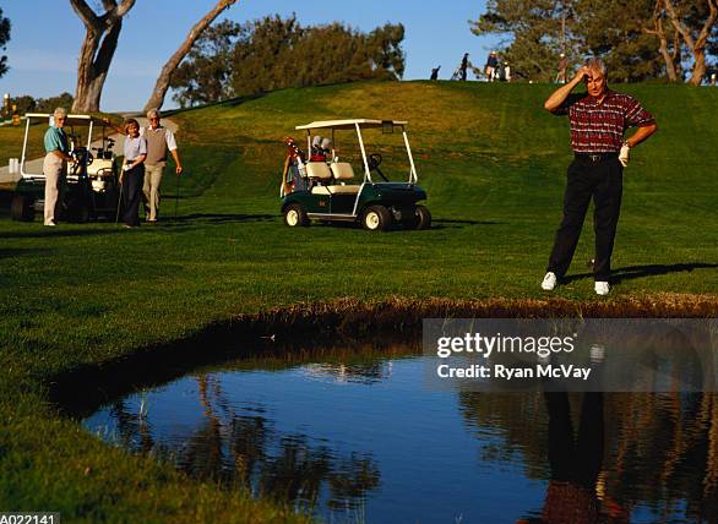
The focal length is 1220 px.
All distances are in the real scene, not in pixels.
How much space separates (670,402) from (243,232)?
12.7m

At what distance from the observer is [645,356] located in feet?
32.3

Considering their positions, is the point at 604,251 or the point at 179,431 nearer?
the point at 179,431

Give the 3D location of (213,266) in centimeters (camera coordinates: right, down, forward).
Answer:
(-166, 5, 1398)

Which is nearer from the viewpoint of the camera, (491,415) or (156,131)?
(491,415)

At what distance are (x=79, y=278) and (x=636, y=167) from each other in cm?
3467

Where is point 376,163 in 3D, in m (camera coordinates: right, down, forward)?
(0.31, -1.71, 21.10)

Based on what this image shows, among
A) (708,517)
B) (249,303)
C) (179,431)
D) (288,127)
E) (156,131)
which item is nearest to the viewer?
(708,517)

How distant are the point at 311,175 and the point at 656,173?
23.8 meters

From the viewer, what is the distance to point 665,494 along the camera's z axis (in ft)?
19.3

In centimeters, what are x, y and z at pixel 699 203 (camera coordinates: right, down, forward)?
(885, -151, 3176)

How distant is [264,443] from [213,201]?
24.9 m

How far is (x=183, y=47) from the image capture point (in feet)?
187

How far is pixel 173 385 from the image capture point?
8.34 meters

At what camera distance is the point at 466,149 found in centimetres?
4830

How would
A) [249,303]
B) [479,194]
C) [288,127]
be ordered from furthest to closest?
[288,127] → [479,194] → [249,303]

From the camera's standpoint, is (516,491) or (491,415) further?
(491,415)

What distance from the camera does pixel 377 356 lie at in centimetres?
970

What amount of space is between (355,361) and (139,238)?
9.00 metres

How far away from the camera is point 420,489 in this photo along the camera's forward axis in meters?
5.92

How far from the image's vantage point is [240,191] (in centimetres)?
3546

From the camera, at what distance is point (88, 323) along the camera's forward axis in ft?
30.2

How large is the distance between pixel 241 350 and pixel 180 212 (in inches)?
648
